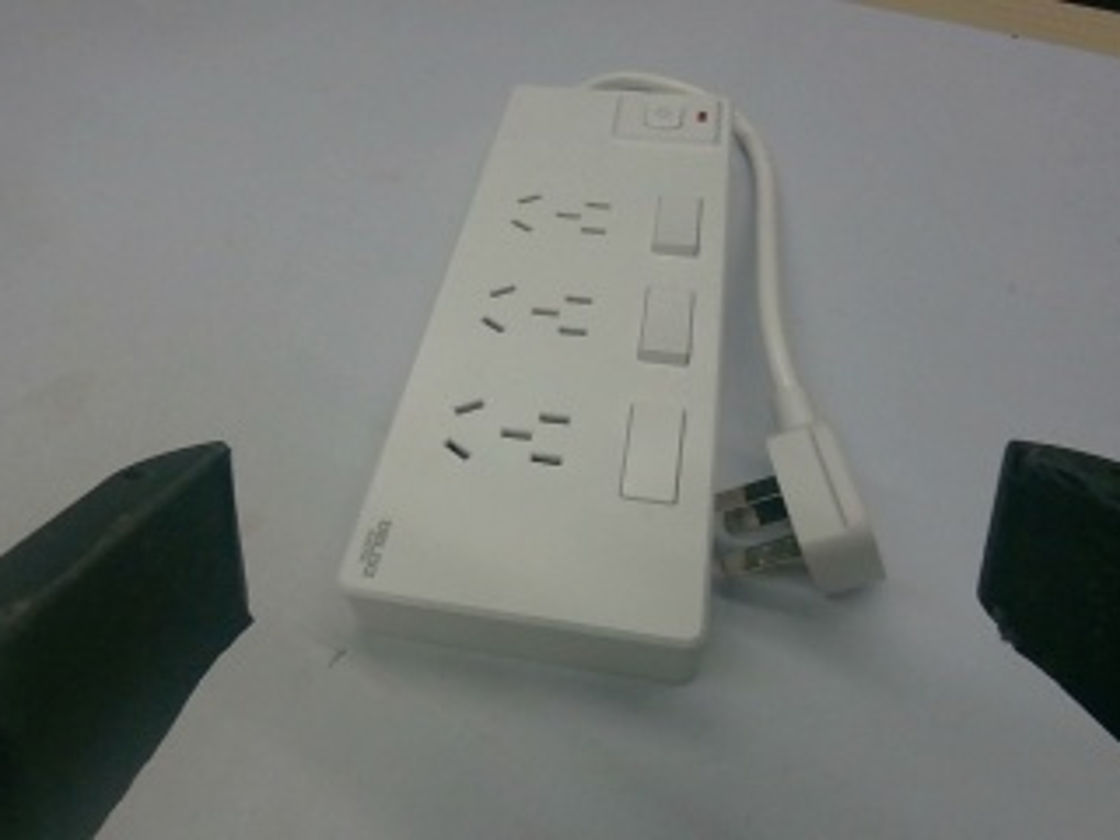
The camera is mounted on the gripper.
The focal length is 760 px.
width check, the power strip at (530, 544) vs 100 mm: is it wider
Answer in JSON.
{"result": false}
